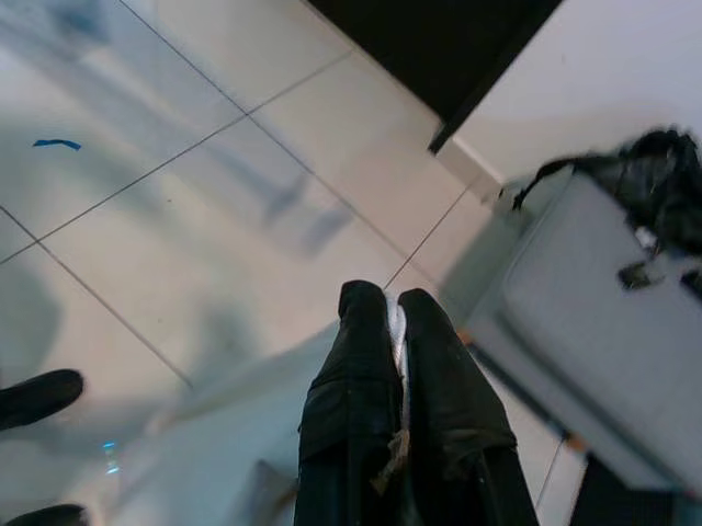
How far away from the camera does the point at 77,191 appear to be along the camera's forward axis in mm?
914

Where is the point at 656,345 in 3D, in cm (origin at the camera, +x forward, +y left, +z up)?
(78.8, -54.7, -16.1)

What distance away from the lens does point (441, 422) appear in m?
0.066

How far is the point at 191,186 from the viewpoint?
994 millimetres

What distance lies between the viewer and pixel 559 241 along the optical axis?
0.807 m

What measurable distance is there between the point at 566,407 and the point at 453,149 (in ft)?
2.296

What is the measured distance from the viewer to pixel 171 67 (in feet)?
3.606

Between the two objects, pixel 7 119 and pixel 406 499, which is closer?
pixel 406 499

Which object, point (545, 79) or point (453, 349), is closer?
point (453, 349)

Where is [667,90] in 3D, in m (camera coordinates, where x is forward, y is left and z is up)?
(0.851, -0.610, 0.320)

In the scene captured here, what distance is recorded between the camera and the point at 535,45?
0.937m

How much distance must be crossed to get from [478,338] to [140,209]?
745mm

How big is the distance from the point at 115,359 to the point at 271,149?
0.588m

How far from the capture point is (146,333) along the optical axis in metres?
0.846

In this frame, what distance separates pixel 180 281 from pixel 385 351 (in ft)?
2.977

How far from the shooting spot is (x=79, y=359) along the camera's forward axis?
79.4 cm

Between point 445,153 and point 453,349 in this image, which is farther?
point 445,153

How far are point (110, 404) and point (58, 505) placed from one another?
159 millimetres

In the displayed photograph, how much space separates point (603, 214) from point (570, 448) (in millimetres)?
537

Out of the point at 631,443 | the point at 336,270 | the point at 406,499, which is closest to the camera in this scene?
the point at 406,499

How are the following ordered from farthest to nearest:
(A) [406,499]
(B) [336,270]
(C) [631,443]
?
(B) [336,270] > (C) [631,443] > (A) [406,499]

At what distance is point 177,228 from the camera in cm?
94.9

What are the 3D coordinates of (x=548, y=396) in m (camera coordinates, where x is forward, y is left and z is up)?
(0.813, -0.365, -0.259)
